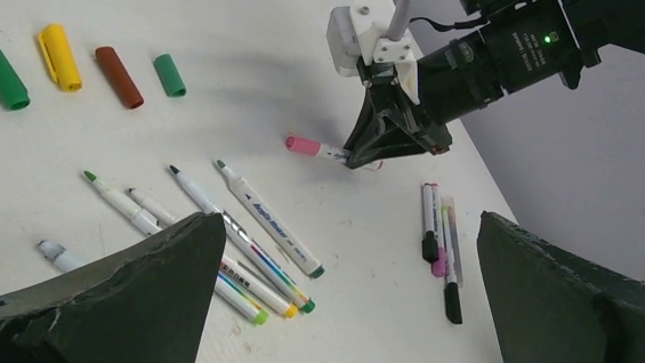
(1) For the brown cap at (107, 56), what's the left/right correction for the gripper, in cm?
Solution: Left by 15.5cm.
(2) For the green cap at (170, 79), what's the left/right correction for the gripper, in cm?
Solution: Left by 12.7cm.
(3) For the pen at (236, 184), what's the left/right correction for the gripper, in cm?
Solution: Left by 7.9cm.
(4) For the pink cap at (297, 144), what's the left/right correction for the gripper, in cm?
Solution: Left by 4.5cm.
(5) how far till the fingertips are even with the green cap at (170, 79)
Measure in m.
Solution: 0.166m.
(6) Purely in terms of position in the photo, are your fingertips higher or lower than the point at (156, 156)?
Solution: Lower.
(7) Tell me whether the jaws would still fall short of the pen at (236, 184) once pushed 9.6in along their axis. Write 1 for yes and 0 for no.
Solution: 0
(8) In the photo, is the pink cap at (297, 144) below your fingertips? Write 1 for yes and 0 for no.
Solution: 0.
